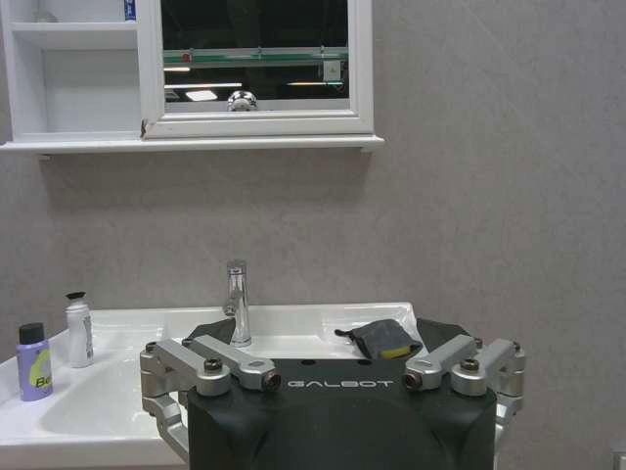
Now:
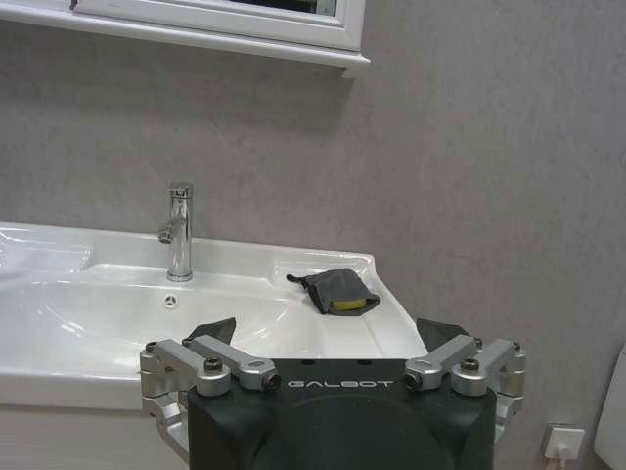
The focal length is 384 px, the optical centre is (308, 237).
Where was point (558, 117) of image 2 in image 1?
[562, 157]
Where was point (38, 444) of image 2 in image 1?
out of view
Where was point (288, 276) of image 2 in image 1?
[336, 331]
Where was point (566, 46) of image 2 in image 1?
[556, 96]
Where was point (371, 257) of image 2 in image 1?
[409, 304]
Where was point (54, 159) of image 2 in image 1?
[128, 253]
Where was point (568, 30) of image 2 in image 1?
[555, 83]
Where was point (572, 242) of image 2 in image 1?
[600, 267]
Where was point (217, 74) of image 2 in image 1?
[255, 166]
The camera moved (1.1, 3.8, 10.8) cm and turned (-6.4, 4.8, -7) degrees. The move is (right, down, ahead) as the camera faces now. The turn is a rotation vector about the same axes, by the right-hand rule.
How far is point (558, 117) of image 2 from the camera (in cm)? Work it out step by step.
In image 1: (562, 157)
Lens distortion: small
With the camera's turn undone = (562, 157) rotated by (6.4, -4.8, 7) degrees = (534, 146)
Parallax in y = 146 - 117 = 29 px
Pixels from centre = 146 - 237 = -91 px
Depth = (focal length * move down - pixels from centre * move ahead) / parallax = (384 * 3.8 - (-91) * 10.8) / 29 = (1459.2 - (-982.8)) / 29 = 2442 / 29 = 84.2 cm
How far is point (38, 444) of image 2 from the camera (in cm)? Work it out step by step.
In image 1: out of view, so can't triangulate
Estimated depth: about 38.9 cm
